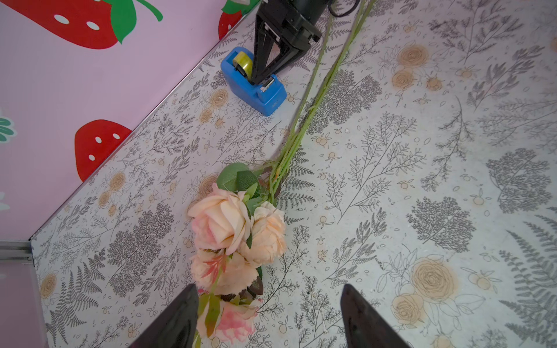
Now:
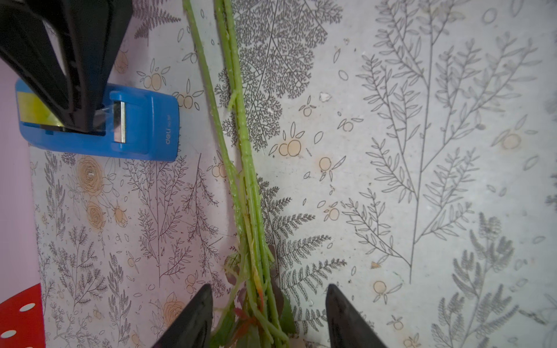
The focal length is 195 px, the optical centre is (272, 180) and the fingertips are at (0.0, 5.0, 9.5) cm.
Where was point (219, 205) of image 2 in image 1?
[273, 145]
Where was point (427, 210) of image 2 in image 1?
[361, 195]
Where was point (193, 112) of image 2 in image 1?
[290, 103]
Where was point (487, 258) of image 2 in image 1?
[374, 228]
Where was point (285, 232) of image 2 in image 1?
[296, 173]
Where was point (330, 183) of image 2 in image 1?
[329, 164]
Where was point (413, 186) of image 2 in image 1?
[361, 183]
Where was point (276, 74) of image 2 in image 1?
[333, 112]
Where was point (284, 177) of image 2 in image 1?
[311, 150]
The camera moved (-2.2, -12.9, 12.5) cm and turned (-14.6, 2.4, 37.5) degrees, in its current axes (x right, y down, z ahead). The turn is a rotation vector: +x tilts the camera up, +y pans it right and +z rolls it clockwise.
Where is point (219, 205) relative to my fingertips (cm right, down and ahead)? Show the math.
Match in image 1: (273, 145)
Lens distortion: small
With the camera's turn undone = (273, 145) rotated by (14.6, -2.4, -37.5) degrees = (225, 104)
Disparity in y = 104 - 205 = -101 px
Pixels from centre = 104 - 180 = -76 px
Depth = (focal length * move down - pixels from centre * move ahead) / disparity = (195 * (-12.9) - (-76) * 12.5) / (-101) = (-2515.5 - (-950)) / (-101) = -1565.5 / (-101) = 15.5 cm
Right of the camera = (x - centre x) * depth / focal length = (219 - 272) * 15.5 / 195 = -4.2 cm
Down from the camera = (y - centre y) * depth / focal length = (205 - 180) * 15.5 / 195 = 2.0 cm
Offset = (right, down, depth) - fingertips = (-4.2, 2.0, 15.5) - (0.0, 5.0, 9.5) = (-4.2, -3.0, 6.0) cm
If I closed now, would that point be between the fingertips? no
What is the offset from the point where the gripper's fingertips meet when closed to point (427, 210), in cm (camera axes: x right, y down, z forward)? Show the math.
Match in image 1: (361, 195)
Lens distortion: small
With the camera's turn undone = (361, 195) rotated by (14.6, -2.4, -37.5) degrees = (330, 91)
Disparity in y = 91 - 210 = -119 px
Pixels from centre = 91 - 180 = -89 px
Depth = (focal length * move down - pixels from centre * move ahead) / disparity = (195 * (-12.9) - (-89) * 12.5) / (-119) = (-2515.5 - (-1112.5)) / (-119) = -1403 / (-119) = 11.8 cm
Right of the camera = (x - centre x) * depth / focal length = (427 - 272) * 11.8 / 195 = 9.4 cm
Down from the camera = (y - centre y) * depth / focal length = (210 - 180) * 11.8 / 195 = 1.8 cm
Offset = (right, down, depth) - fingertips = (9.4, 1.8, 11.8) - (0.0, 5.0, 9.5) = (9.4, -3.2, 2.3) cm
If I closed now, would that point be between the fingertips? no
